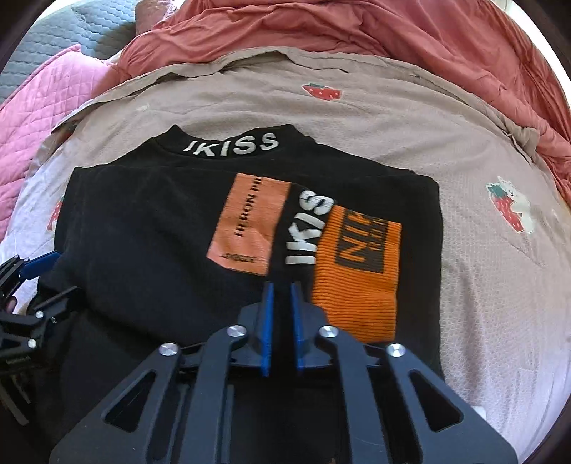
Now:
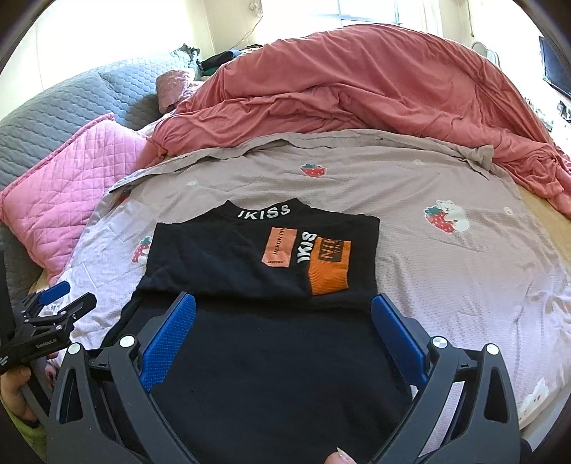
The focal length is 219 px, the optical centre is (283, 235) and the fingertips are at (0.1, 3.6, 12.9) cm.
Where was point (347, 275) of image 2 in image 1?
[395, 311]
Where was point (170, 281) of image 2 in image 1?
[62, 277]
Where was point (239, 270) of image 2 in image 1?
[159, 273]
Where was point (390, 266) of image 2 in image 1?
[456, 281]
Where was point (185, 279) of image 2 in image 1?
[78, 277]
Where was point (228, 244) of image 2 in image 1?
[147, 206]
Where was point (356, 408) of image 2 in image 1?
out of view
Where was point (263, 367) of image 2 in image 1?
out of view
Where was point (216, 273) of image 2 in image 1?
[114, 273]
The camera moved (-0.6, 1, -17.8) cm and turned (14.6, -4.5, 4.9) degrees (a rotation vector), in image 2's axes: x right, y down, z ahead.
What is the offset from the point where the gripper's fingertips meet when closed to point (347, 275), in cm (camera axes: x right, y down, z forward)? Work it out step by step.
Same point in image 1: (395, 311)
Lens distortion: noticeable, but triangulation still works here
Corrected for the turn = (395, 311) rotated by (-14.6, 4.5, -4.9) degrees = (445, 374)
Parallax in y = 374 - 275 = 99 px
Pixels from centre = 374 - 235 = 139 px
Depth = (focal length * move down - pixels from centre * move ahead) / parallax = (219 * 1 - 139 * (-17.8)) / 99 = (219 - (-2474.2)) / 99 = 2693.2 / 99 = 27.2 cm
Right of the camera ≈ 8.2 cm
Down from the camera ≈ 5.3 cm
From the fingertips = (right, down, depth) - fingertips = (8.2, 5.3, 27.2) - (0.1, 3.6, 12.9) = (8.1, 1.7, 14.3) cm
Would the fingertips close on that exact spot? no
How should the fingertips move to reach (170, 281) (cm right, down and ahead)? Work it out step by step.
Same point in image 1: (62, 277)
Lens distortion: too large to triangulate
Estimated depth ≈ 28.9 cm
Right of the camera ≈ -16.8 cm
Down from the camera ≈ 6.8 cm
From the fingertips = (right, down, depth) - fingertips = (-16.8, 6.8, 28.9) - (0.1, 3.6, 12.9) = (-16.9, 3.2, 16.0) cm
Would the fingertips close on that exact spot? no
